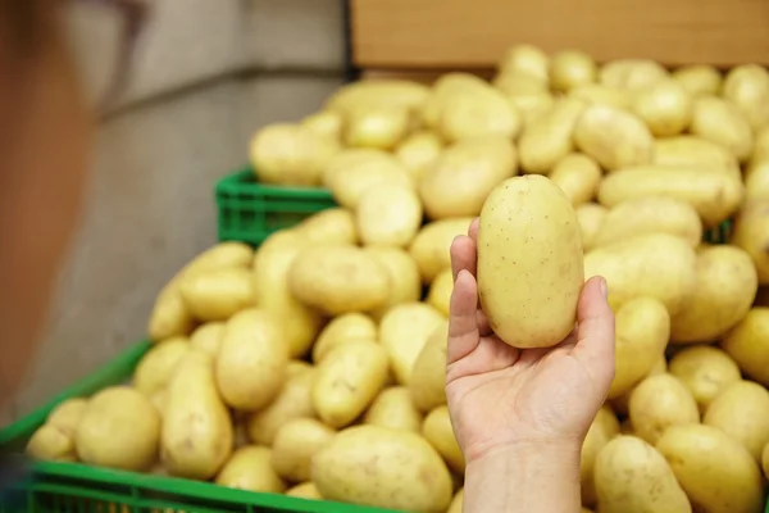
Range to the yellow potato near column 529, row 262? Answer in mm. 787
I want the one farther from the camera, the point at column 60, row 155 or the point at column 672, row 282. point at column 672, row 282
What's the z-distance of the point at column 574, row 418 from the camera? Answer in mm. 745
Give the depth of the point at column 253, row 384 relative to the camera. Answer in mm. 975
